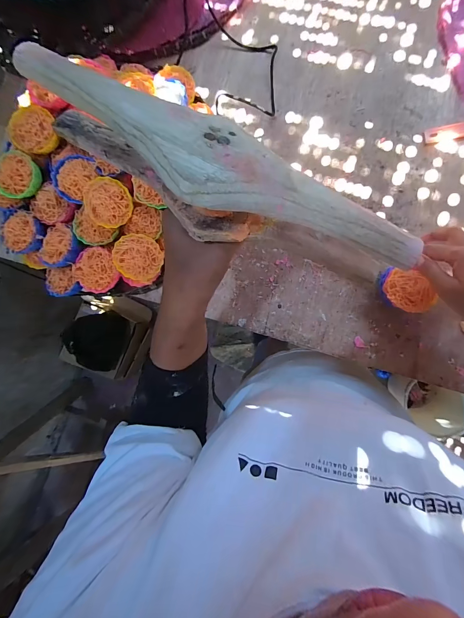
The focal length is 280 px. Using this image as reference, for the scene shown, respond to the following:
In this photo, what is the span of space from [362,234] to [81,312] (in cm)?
122.4

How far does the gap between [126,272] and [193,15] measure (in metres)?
0.399

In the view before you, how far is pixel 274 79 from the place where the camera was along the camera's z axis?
399 mm

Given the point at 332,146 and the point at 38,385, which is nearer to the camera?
the point at 332,146

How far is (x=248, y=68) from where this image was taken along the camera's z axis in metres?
0.406

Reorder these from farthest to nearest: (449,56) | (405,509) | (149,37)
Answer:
(149,37) → (449,56) → (405,509)

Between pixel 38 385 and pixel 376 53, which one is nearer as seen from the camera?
pixel 376 53

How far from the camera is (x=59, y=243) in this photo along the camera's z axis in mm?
386

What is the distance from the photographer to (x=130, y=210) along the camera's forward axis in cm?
36.7

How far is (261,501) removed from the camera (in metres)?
0.227

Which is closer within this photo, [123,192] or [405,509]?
[405,509]

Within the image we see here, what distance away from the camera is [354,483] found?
0.235 meters

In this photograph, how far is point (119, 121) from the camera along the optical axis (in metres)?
0.170

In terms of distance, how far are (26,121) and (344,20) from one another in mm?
461

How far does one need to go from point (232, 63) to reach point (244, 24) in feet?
0.190

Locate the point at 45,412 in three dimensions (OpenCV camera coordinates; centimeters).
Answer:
(-60.2, 32.9, 100.4)

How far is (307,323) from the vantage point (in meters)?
0.410

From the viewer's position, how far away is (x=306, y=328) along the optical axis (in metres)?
0.410

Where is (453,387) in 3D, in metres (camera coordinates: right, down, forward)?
(0.311, 0.107, 0.381)

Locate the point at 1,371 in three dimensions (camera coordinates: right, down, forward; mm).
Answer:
(-718, 188, 969)

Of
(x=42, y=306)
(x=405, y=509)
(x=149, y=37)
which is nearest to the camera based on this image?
(x=405, y=509)

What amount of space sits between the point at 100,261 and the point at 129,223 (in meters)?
0.064

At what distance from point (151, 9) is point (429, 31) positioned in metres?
0.406
